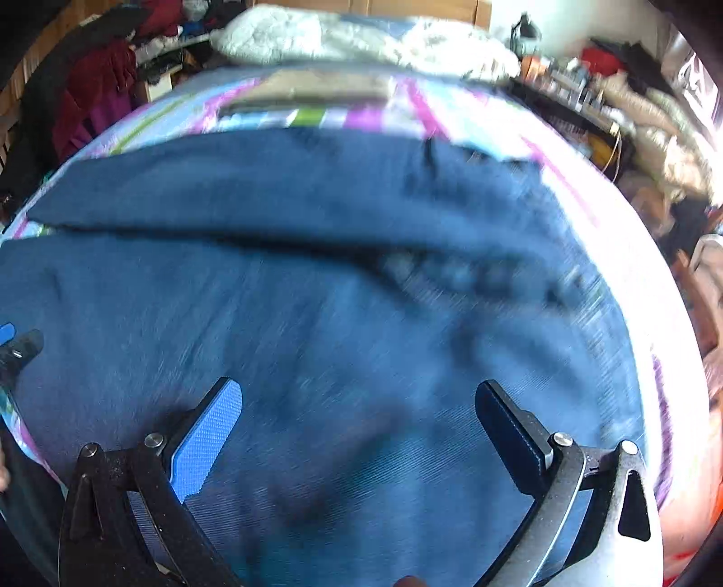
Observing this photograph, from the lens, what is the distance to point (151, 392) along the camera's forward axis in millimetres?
129

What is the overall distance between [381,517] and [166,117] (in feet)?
2.68

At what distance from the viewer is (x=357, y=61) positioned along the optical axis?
0.80 metres

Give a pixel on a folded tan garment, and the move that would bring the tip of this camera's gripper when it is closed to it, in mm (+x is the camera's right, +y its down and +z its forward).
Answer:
(316, 88), offset (-82, -440, 281)

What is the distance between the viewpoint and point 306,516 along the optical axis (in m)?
0.10

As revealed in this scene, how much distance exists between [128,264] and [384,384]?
0.23 m

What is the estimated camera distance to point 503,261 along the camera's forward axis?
190 millimetres

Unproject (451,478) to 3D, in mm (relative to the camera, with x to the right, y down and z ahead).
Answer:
(48, 92, 117)

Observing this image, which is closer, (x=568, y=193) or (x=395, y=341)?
(x=395, y=341)

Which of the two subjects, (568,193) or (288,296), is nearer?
(288,296)

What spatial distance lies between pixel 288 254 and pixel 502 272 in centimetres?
15.9

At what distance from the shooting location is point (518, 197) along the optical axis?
238mm

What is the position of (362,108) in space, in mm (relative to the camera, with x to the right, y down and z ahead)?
(6, -334, 399)

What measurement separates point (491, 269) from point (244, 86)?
79.2 cm

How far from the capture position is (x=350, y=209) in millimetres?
203

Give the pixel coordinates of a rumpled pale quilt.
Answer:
[361, 38]

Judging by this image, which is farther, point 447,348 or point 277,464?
point 447,348

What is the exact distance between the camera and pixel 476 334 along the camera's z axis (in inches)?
6.52

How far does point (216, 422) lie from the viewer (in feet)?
0.29
